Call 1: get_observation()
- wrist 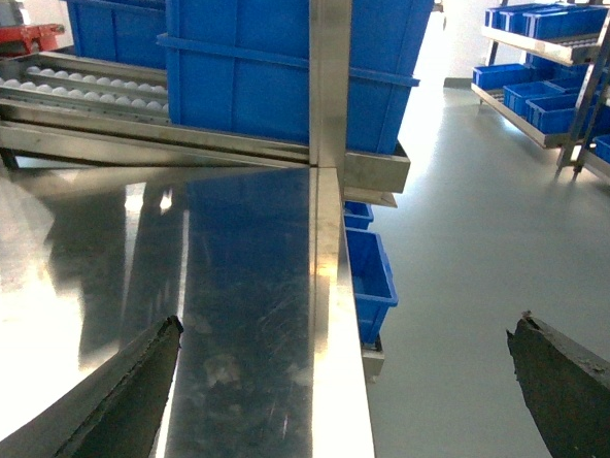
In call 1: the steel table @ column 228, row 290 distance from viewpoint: 44.5 cm
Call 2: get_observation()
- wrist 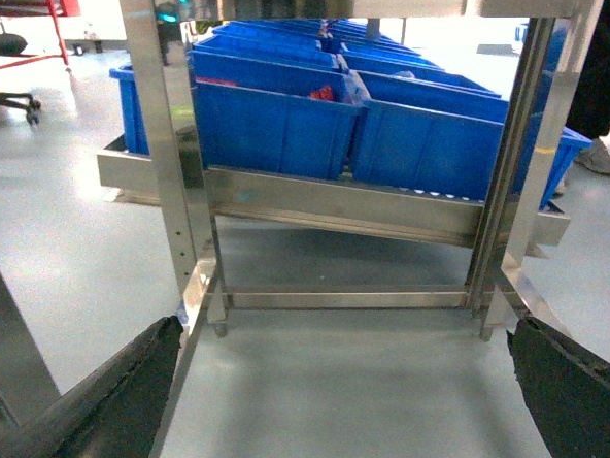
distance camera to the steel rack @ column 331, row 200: 84.0 cm
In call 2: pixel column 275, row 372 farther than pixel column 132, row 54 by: 16.7 cm
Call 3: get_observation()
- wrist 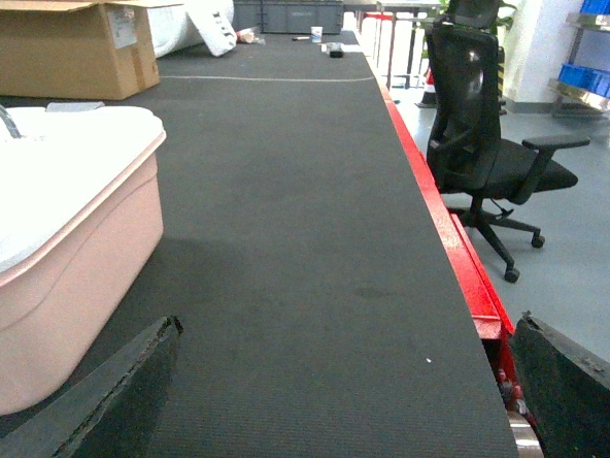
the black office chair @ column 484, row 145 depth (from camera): 156.1 cm
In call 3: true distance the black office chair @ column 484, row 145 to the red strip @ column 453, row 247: 119.0 cm
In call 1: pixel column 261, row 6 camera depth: 70.1 cm
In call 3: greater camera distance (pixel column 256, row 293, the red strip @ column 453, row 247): the red strip @ column 453, row 247
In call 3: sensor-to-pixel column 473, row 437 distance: 30.8 cm
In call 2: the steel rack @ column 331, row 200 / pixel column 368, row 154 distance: 12.4 cm
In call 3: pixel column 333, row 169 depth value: 76.0 cm
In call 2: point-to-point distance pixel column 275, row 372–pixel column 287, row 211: 32.4 cm
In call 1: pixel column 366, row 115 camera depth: 78.3 cm
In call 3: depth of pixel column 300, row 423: 31.8 cm
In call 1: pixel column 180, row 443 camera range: 29.0 cm
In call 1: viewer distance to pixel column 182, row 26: 72.5 cm
